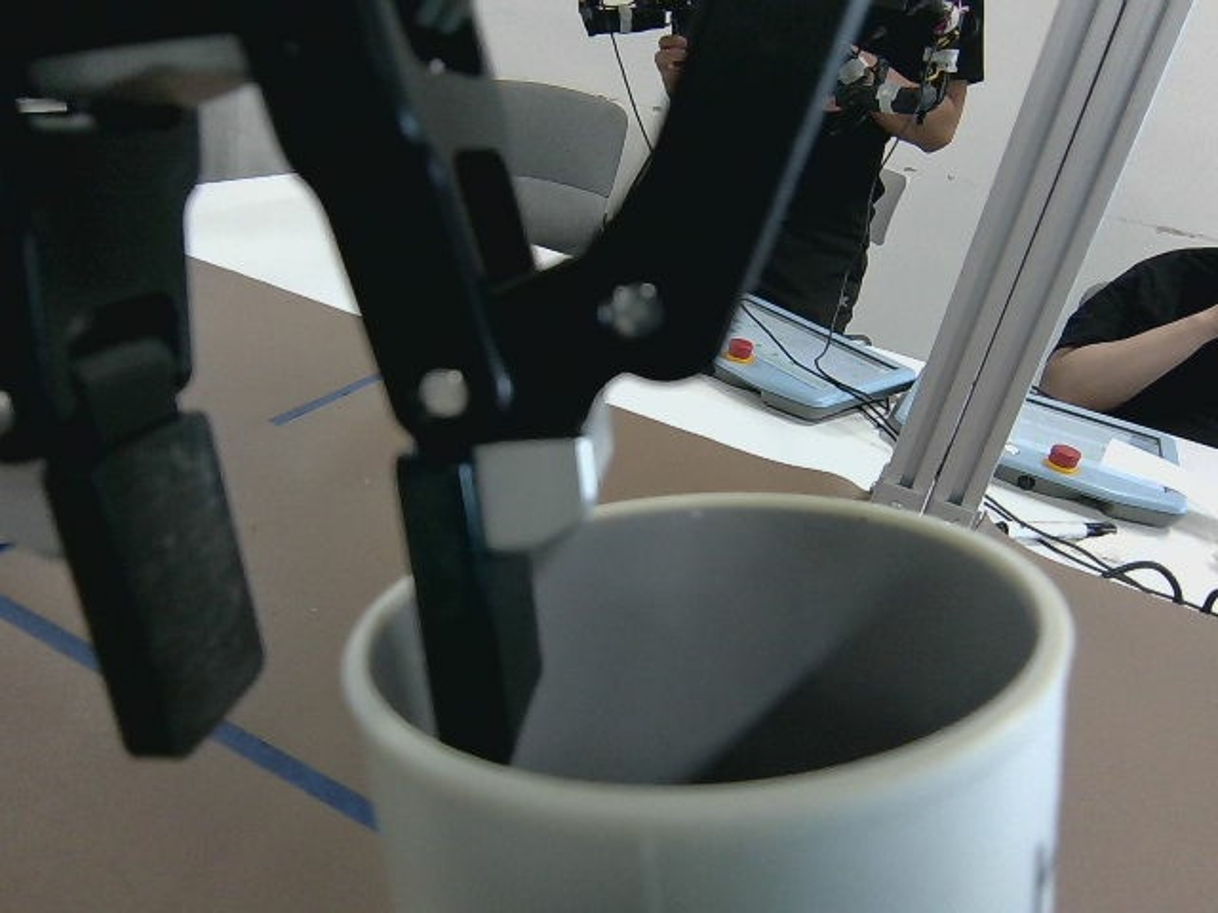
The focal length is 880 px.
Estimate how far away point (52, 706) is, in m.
0.346
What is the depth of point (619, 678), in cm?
14.6
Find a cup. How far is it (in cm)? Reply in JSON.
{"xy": [796, 708], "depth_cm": 14.7}
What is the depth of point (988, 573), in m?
0.120
